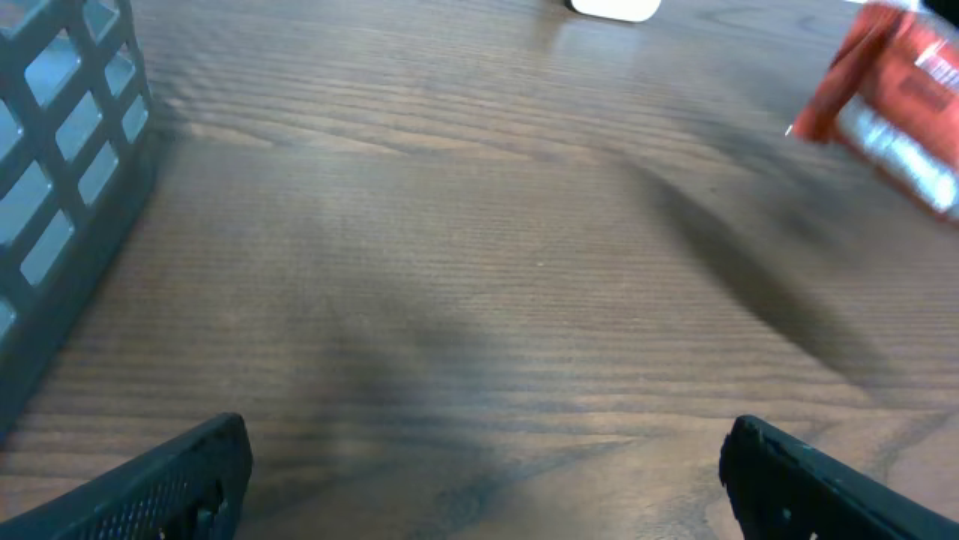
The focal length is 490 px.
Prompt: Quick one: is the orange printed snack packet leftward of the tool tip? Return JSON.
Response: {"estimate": false}

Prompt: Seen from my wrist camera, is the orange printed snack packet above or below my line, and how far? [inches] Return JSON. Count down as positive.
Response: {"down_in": -1.9}

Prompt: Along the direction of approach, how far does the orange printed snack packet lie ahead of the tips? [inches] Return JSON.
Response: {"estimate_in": 5.8}

